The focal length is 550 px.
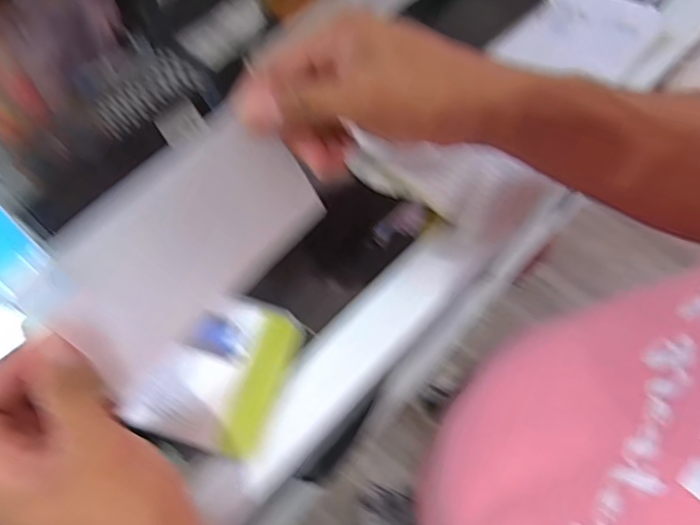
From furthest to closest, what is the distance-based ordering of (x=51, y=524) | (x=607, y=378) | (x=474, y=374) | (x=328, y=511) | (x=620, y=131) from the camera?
(x=474, y=374), (x=328, y=511), (x=620, y=131), (x=607, y=378), (x=51, y=524)

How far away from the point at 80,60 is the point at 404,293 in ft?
0.883

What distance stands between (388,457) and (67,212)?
1.077m

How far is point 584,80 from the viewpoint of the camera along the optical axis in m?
0.311

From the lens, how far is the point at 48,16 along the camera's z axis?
1.093 feet

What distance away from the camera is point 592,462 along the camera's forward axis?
233mm

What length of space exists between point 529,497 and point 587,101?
20.8 centimetres

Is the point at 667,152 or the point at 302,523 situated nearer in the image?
the point at 667,152

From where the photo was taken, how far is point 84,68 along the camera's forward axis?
37.8 cm

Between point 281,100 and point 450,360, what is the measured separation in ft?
3.906

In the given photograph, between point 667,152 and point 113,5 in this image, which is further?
point 113,5

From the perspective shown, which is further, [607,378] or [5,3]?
[5,3]

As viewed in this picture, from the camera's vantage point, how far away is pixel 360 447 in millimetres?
1325

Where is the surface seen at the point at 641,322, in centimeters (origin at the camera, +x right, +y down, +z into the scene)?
(13.7, 2.8, 26.5)

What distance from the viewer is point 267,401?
0.332m

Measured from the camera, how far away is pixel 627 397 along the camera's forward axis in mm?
241

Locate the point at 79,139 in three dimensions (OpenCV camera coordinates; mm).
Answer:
(-206, -94, 416)

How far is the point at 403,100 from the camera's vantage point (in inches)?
10.97

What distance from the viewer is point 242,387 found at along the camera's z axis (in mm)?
329

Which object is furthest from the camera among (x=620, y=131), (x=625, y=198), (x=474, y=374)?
(x=474, y=374)

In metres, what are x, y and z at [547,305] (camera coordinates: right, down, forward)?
(0.525, 0.116, 1.498)

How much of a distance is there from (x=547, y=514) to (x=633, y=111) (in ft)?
0.720

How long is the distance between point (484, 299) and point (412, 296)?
1.131 m
